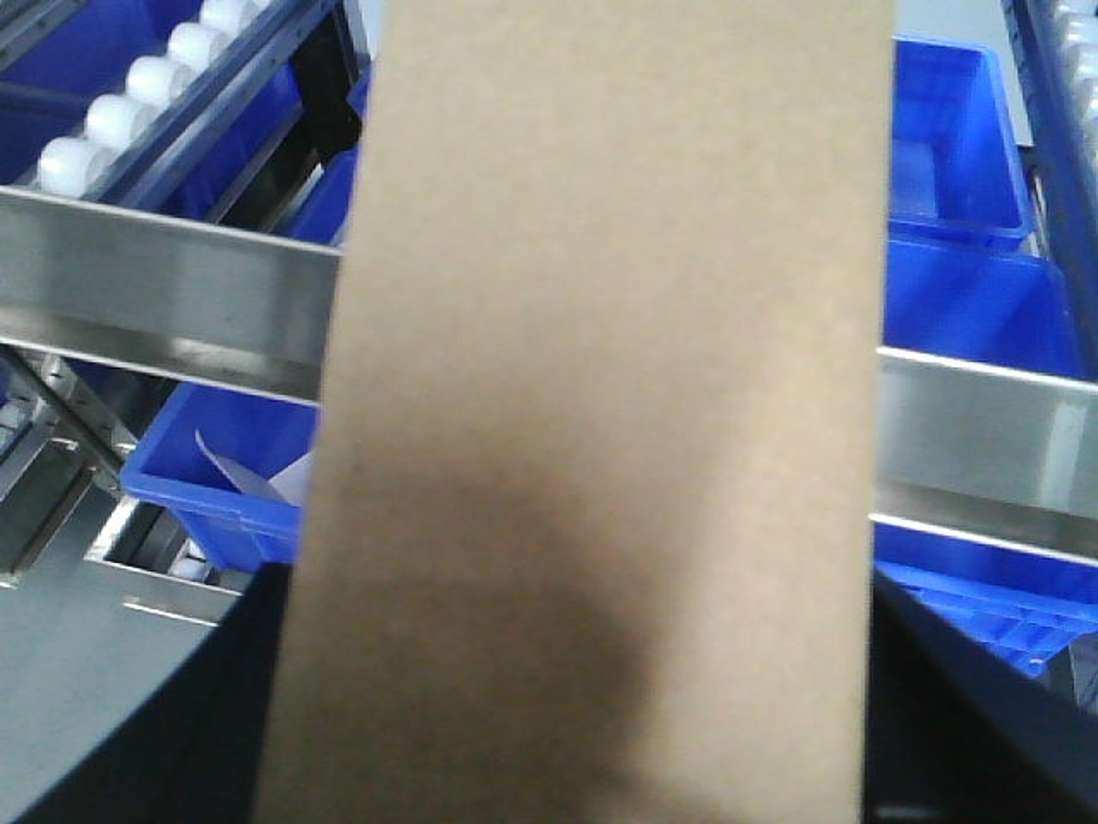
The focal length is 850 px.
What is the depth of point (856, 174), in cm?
8.6
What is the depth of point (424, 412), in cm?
8.3
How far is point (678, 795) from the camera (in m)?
0.079
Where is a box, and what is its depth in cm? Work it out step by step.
Position in the image: (592, 395)
Endpoints: (322, 401), (875, 424)
Apparent span = √((875 - 322)² + (424 - 401)²) = 553 px
Actual span ≈ 5.4 cm
Depth = focal length · actual span / apparent span = 850 · 5.4 / 553 = 8.3 cm
